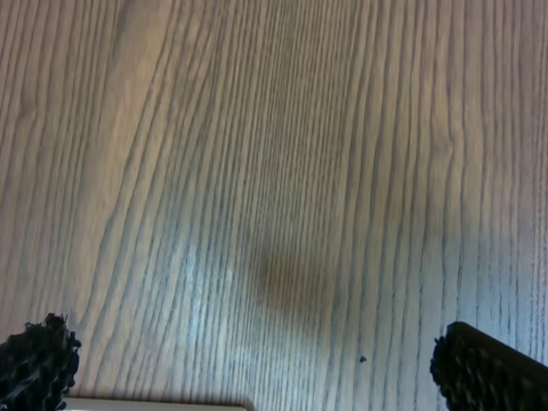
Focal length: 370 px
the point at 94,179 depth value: 9.8 inches
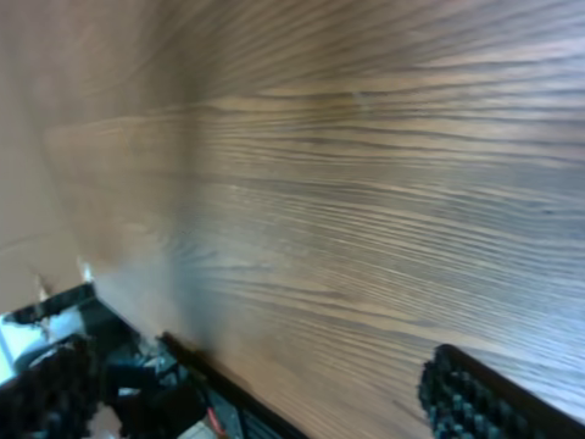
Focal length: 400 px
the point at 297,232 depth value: 13.1 inches
